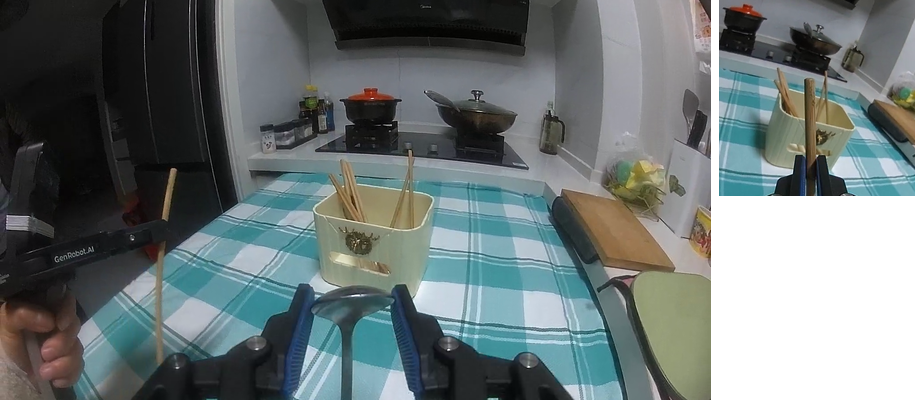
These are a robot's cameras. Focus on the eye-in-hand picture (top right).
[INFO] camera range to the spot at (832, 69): 116 cm.
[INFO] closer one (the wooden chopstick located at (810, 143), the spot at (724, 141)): The wooden chopstick located at (810, 143).
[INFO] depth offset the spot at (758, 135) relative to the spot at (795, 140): 8 cm.
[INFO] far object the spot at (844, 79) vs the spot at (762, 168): The spot at (844, 79).
